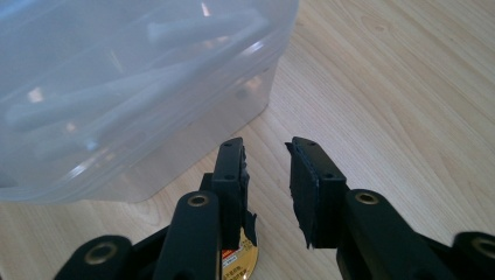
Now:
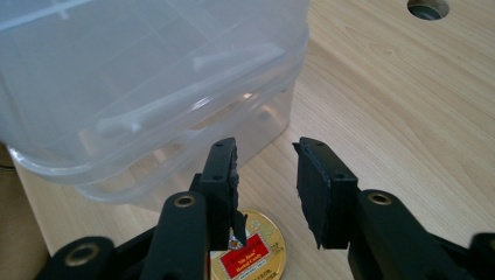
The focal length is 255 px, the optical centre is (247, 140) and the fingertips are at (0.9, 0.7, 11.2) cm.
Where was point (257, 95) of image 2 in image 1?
[235, 75]
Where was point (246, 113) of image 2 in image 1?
[222, 94]
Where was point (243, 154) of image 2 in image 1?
[216, 136]
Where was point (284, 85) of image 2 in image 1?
[266, 64]
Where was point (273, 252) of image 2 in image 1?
[245, 248]
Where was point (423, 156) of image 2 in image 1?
[405, 146]
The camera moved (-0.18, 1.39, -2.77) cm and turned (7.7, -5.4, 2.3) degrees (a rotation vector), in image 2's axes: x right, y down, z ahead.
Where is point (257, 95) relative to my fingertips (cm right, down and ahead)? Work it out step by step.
Same point in image 1: (235, 75)
Lens distortion: small
Without the rotation = (235, 75) rotated by (-7.7, 5.4, -2.3) degrees = (257, 111)
Disparity in y = 111 − 95 = 16 px
Pixels from centre = 111 − 140 = -29 px
Depth = (focal length × move down − pixels from centre × move ahead) ÷ disparity = (255 × 1.39 − (-29) × (-2.77)) ÷ 16 = (354.45 − 80.33) ÷ 16 = 274.12 ÷ 16 = 17.1 cm
Right of the camera = (x − centre x) × depth ÷ focal length = (257 − 247) × 17.1 ÷ 255 = 0.7 cm
Down from the camera = (y − centre y) × depth ÷ focal length = (95 − 140) × 17.1 ÷ 255 = -3.0 cm
Offset = (right, down, depth) − fingertips = (0.7, -3.0, 17.1) − (0.9, 0.7, 11.2) = (-0.2, -3.7, 5.9) cm
Between the fingers? no
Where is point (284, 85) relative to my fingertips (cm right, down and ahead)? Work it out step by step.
Same point in image 1: (266, 64)
Lens distortion: small
Without the rotation = (266, 64) rotated by (-7.7, 5.4, -2.3) degrees = (287, 98)
Disparity in y = 98 − 85 = 13 px
Pixels from centre = 98 − 140 = -42 px
Depth = (focal length × move down − pixels from centre × move ahead) ÷ disparity = (255 × 1.39 − (-42) × (-2.77)) ÷ 13 = (354.45 − 116.34) ÷ 13 = 238.11 ÷ 13 = 18.3 cm
Right of the camera = (x − centre x) × depth ÷ focal length = (284 − 247) × 18.3 ÷ 255 = 2.7 cm
Down from the camera = (y − centre y) × depth ÷ focal length = (85 − 140) × 18.3 ÷ 255 = -3.9 cm
Offset = (right, down, depth) − fingertips = (2.7, -3.9, 18.3) − (0.9, 0.7, 11.2) = (1.8, -4.6, 7.1) cm
Between the fingers? no
